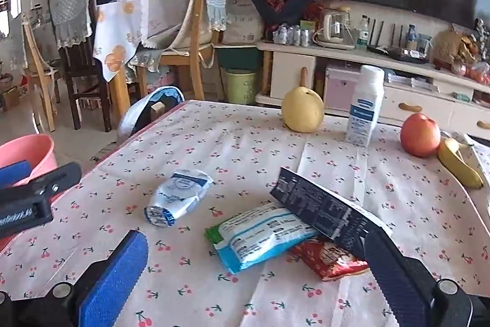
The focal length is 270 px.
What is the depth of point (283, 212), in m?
0.273
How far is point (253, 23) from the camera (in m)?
1.550
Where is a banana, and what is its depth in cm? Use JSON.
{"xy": [460, 165], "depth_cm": 34.7}
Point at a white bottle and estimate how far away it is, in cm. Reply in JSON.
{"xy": [366, 106], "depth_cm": 41.3}
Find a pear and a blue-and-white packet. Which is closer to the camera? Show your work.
Pear: at (303, 112), depth ≈ 45.8 cm
Blue-and-white packet: at (261, 235), depth ≈ 24.4 cm
Compare the depths: 24.4 < 45.8
Closer to the camera: blue-and-white packet
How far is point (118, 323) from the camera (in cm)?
17.6
